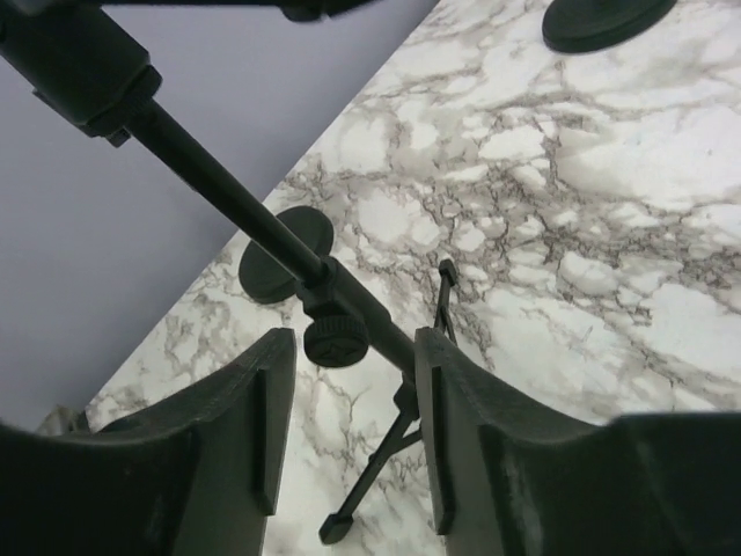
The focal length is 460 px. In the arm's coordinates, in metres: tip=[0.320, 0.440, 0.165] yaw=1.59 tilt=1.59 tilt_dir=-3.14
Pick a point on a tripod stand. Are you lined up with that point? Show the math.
Tripod stand: pixel (88, 70)
Where the gripper would land if lowered straight down: (355, 340)
Gap right in the image ≈ -0.006 m
Gap up in the image ≈ 0.014 m
Image right, in the arm's axes = (cos(yaw), sin(yaw)) = (cos(1.59), sin(1.59)) = (-0.019, 1.000)
Image up, in the arm's axes = (-sin(yaw), cos(yaw)) = (-1.000, -0.019)
Move = gap right * image right + gap up * image up = -0.006 * (-0.019, 1.000) + 0.014 * (-1.000, -0.019) = (-0.014, -0.006) m
New position = tip + move = (0.320, 0.440) + (-0.014, -0.006) = (0.306, 0.434) m
Distance to move = sqrt((-0.014)^2 + (-0.006)^2) = 0.015 m
Lined up (within 0.02 m)? 0.015 < 0.02, so yes
